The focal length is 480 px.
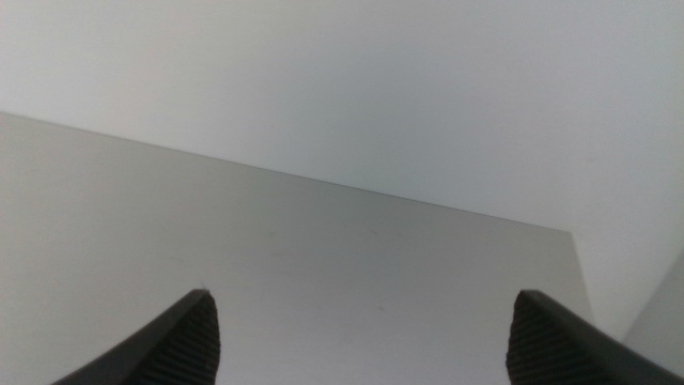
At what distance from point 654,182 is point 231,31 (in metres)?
0.57

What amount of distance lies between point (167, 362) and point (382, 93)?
0.56 m

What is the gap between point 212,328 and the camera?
11.4 centimetres

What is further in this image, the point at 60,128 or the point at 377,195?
the point at 60,128

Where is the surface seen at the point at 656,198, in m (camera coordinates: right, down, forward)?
(0.421, 0.004, 0.633)

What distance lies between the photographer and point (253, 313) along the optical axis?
49.0 cm

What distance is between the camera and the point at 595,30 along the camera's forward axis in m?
0.54

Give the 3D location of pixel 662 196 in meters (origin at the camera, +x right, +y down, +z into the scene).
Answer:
(0.425, 0.001, 0.630)

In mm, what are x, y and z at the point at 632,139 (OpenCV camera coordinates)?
(365, -68, 596)

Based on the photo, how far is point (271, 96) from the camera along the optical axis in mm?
651

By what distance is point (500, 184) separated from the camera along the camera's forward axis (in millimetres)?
664

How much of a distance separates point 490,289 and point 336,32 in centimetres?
35.4

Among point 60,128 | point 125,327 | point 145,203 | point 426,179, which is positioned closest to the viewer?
point 125,327

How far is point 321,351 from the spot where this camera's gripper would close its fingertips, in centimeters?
35.9

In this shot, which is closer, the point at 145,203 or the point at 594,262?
the point at 145,203

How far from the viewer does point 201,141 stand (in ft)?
2.34

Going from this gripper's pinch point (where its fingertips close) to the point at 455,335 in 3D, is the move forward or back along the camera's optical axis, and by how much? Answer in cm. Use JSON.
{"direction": "forward", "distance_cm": 37.4}

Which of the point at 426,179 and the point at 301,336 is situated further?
the point at 426,179

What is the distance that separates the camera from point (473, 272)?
578 millimetres

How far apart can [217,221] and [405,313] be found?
0.853 feet

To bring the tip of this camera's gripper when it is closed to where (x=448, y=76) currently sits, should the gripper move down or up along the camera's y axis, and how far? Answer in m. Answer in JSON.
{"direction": "up", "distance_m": 0.178}

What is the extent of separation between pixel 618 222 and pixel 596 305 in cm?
15.3

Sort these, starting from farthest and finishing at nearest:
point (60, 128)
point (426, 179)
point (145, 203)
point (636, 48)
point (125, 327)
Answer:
1. point (60, 128)
2. point (426, 179)
3. point (145, 203)
4. point (636, 48)
5. point (125, 327)

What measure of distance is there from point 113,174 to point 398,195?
0.40 metres

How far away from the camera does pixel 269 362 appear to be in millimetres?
443

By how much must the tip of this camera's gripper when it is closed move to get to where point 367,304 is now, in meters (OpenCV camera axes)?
(0.027, 0.085, 0.398)

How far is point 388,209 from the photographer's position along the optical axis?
0.67m
